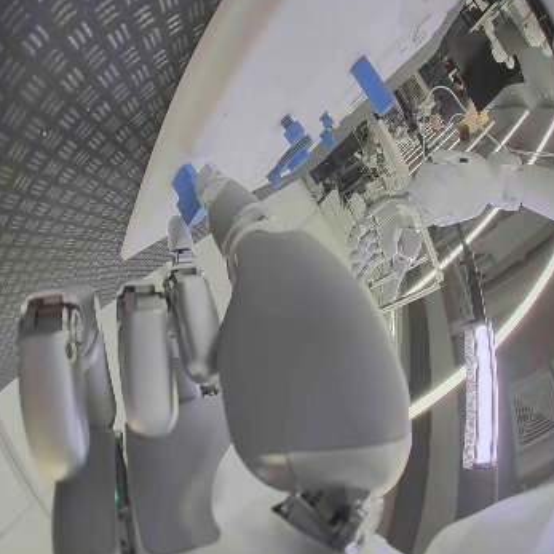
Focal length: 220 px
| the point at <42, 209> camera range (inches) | 2.0 |
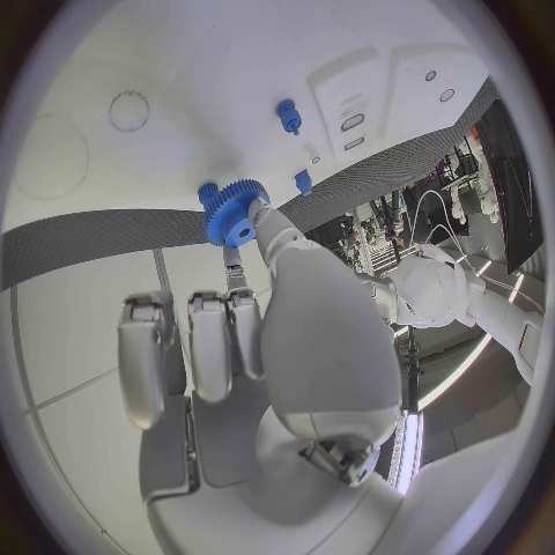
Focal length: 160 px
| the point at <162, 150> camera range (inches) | 3.2 |
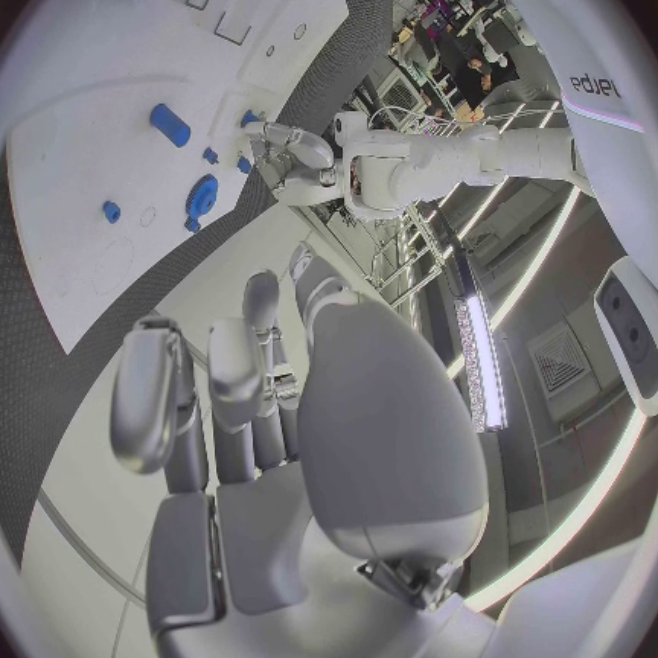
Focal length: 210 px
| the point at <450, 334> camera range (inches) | 98.0 |
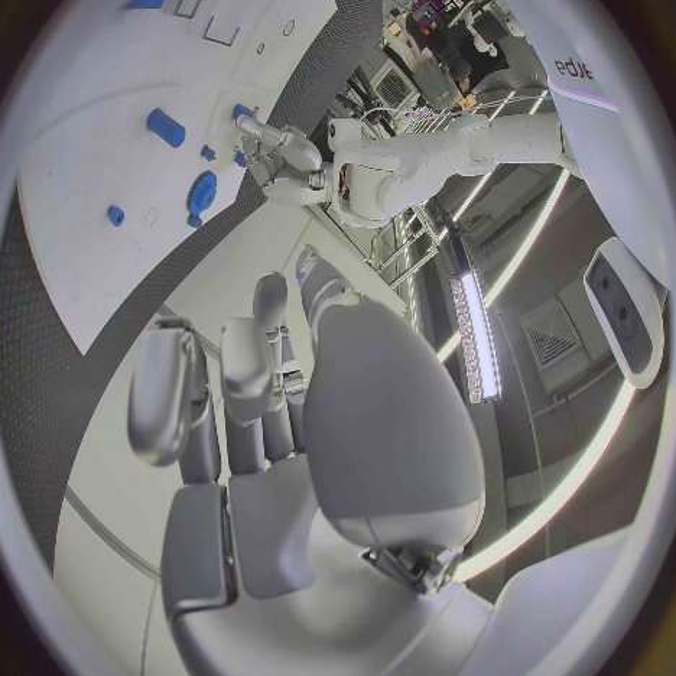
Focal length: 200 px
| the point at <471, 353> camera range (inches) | 21.4 |
